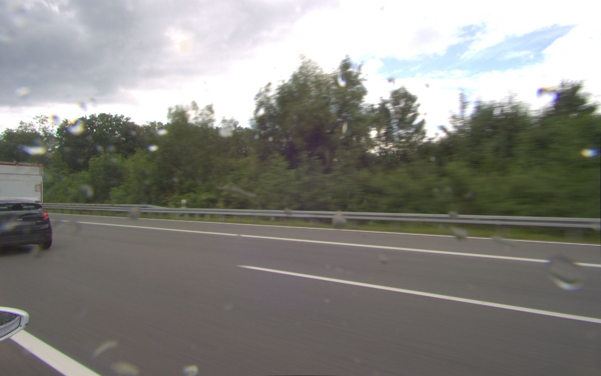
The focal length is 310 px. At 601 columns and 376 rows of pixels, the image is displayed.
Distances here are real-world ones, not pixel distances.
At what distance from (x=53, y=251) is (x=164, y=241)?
9.37ft

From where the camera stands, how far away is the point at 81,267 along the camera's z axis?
21.3 ft

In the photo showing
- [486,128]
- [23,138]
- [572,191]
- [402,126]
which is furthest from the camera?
[402,126]

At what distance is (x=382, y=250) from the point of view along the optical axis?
27.7 ft

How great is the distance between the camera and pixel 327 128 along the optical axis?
2684cm

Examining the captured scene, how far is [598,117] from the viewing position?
20.8 m

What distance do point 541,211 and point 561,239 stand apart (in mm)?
1747

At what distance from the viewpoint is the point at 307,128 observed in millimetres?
26815

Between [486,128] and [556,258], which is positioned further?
[486,128]

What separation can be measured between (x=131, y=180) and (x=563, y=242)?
3232 cm

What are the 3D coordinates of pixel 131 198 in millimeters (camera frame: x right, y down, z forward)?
(-15441, 420, 28015)

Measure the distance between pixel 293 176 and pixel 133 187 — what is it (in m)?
17.5

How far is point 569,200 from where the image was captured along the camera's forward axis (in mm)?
12716

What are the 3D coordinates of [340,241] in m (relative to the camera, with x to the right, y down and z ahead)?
(1.30, 1.52, 10.11)

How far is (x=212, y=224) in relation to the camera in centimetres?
1626

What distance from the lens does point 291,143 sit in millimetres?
30672

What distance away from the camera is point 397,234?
1194cm

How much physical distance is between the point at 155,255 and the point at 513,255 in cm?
895

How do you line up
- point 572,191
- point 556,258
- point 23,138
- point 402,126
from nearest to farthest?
point 556,258 < point 572,191 < point 23,138 < point 402,126

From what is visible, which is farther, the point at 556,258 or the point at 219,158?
the point at 219,158

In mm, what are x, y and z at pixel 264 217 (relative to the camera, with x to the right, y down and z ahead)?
(-2423, 1561, 20693)

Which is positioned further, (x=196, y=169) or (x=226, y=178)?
(x=196, y=169)

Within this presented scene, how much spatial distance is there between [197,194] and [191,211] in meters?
3.33
